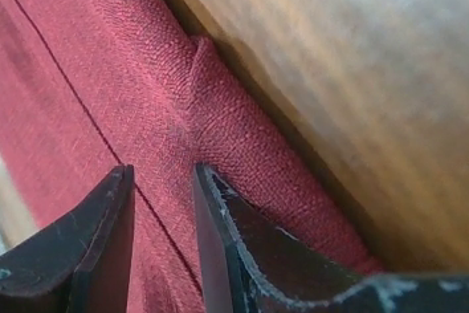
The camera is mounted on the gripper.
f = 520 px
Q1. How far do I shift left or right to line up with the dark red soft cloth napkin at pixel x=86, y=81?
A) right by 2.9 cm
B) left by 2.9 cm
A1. B

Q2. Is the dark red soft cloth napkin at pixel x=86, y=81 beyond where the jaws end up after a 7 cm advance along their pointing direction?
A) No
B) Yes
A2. A

